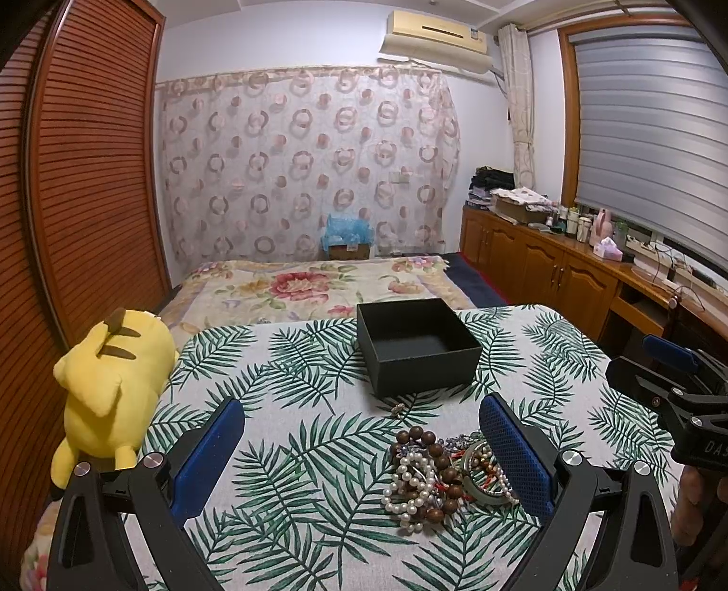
Input: The spot at pixel <216, 171> and the spot at pixel <595, 291>: which one is nearer to the camera?
Output: The spot at pixel <595, 291>.
Input: I'm trying to tell which is farther from the camera, the spot at pixel <229, 195> or the spot at pixel <417, 267>.
Output: The spot at pixel <229, 195>.
Input: Compared with the spot at pixel <273, 299>, is the spot at pixel <541, 137> closer to the camera?
Output: No.
Input: What distance is the spot at pixel <399, 339> from the camera at, in m? Roughly is fine.
Output: 0.4 m.
Input: how far away is the spot at pixel <273, 299> from the spot at pixel <216, 171>
(in m) Roughly is fine.
Output: 1.3 m.
